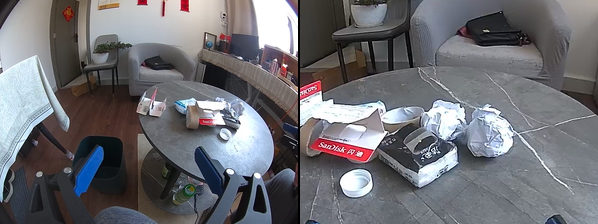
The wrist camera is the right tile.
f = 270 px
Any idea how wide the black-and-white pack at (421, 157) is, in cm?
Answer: 5.1 cm
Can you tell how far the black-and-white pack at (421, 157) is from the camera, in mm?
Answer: Close to 250 mm.
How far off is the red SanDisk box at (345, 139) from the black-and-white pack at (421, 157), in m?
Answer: About 0.091 m, straight-line.
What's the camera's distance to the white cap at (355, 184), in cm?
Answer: It's about 25.3 cm away.
